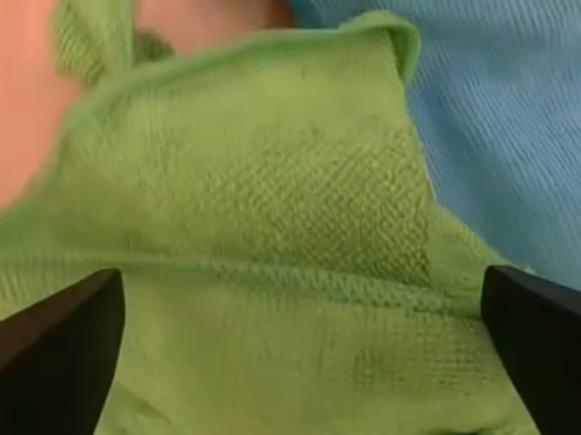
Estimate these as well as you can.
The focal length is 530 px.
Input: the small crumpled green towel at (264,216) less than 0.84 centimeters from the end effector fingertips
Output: no
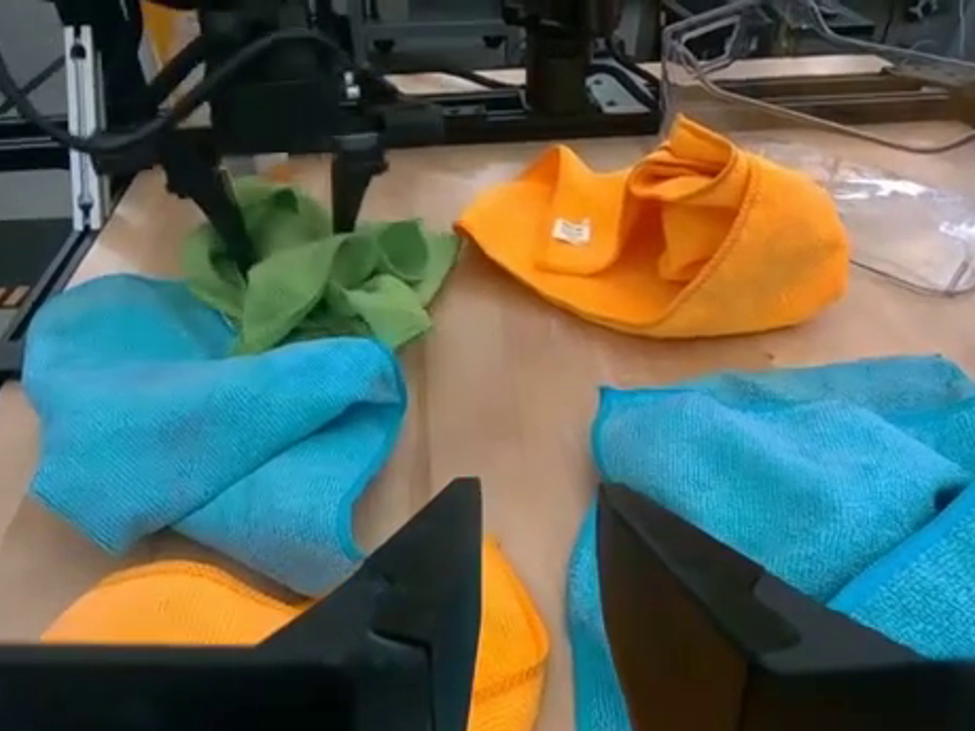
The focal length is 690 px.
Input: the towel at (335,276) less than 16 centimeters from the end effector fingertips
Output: no
